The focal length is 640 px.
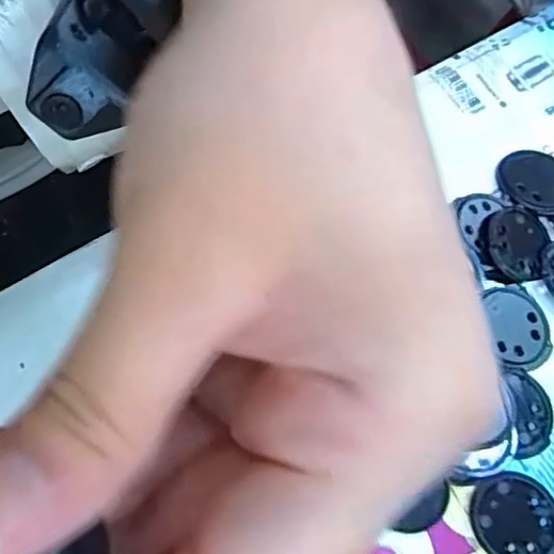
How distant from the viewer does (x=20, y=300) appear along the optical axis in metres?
0.232

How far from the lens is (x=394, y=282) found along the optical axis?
0.084m

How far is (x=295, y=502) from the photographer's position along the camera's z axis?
0.085 meters

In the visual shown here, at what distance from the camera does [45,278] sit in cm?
23.5

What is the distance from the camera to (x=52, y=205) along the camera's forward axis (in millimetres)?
289

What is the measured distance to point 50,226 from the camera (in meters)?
0.290

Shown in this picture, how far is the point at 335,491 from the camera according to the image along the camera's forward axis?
8.5cm

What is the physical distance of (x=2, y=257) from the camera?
283 mm
